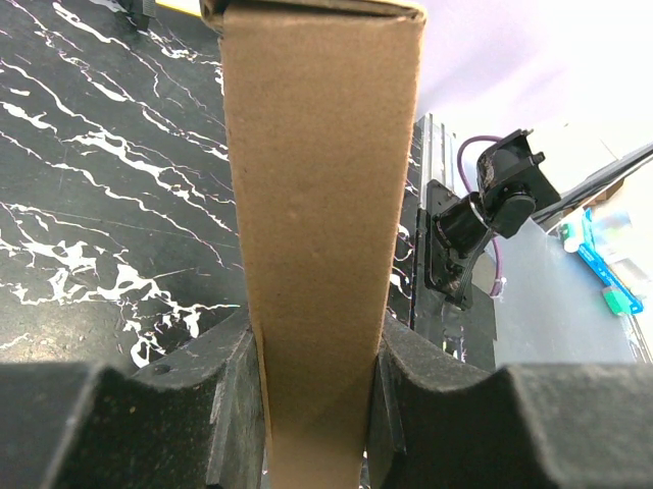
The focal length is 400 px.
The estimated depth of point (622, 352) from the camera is 0.668 metres.
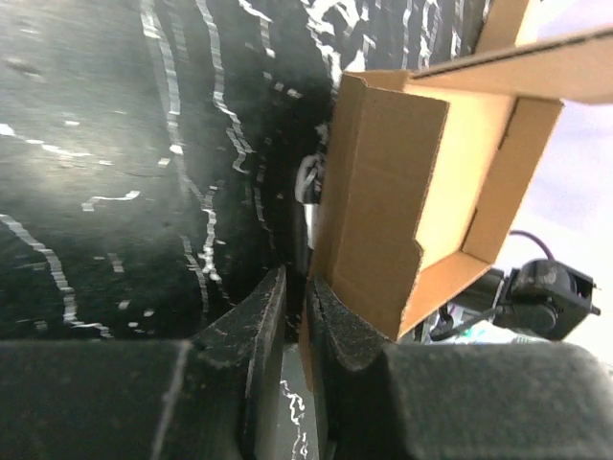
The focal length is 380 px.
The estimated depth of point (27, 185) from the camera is 0.076 metres.
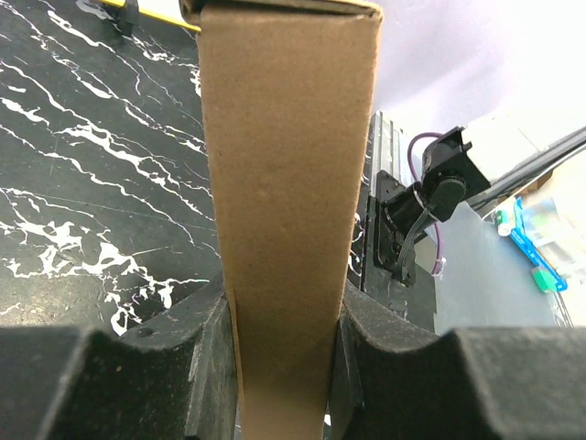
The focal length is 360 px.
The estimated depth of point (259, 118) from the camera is 0.070 metres.
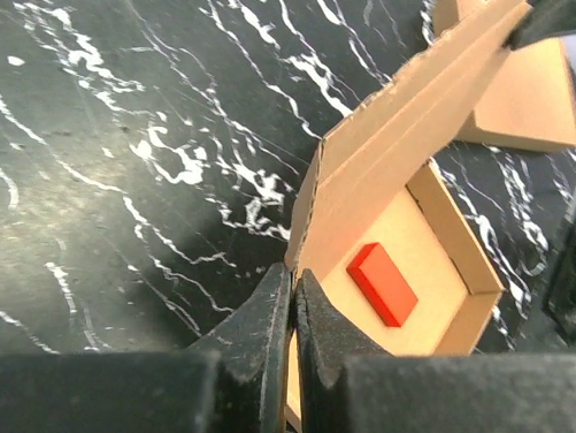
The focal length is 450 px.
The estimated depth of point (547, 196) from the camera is 0.500 metres.
